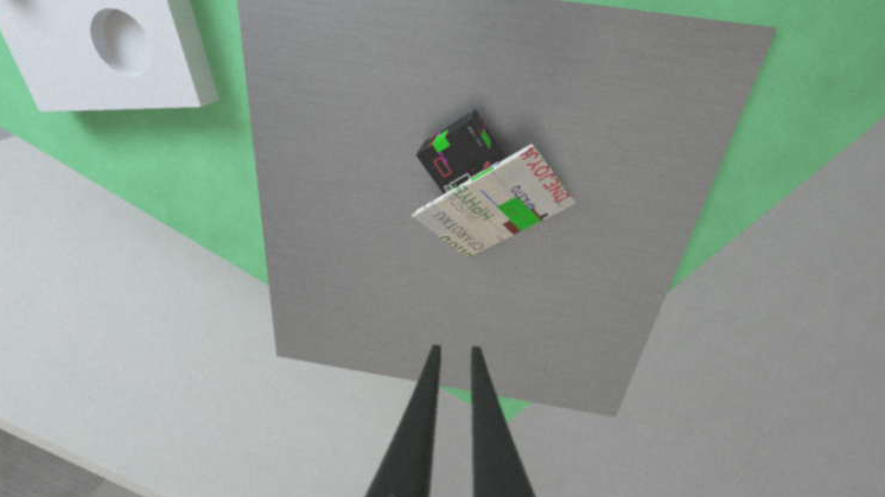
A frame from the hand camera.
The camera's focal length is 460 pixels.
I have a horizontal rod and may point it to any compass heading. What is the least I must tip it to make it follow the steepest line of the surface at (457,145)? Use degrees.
0°
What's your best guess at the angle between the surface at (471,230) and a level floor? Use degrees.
29°
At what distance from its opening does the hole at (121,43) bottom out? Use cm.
1.4 cm
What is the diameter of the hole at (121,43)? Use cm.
5.1 cm
